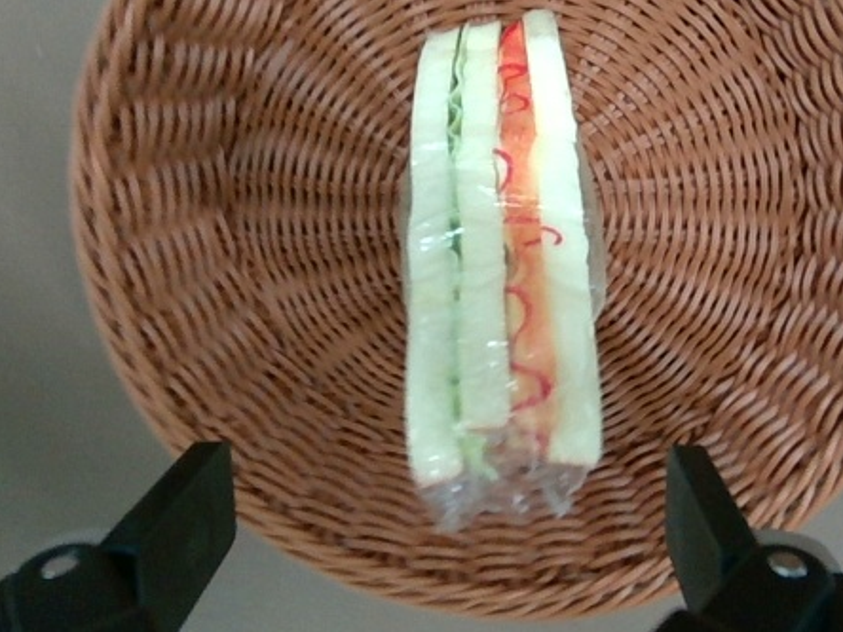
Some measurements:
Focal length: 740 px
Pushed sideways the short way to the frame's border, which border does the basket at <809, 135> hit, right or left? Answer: Right.
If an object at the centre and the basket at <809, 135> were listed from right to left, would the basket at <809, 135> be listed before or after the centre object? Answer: Before.
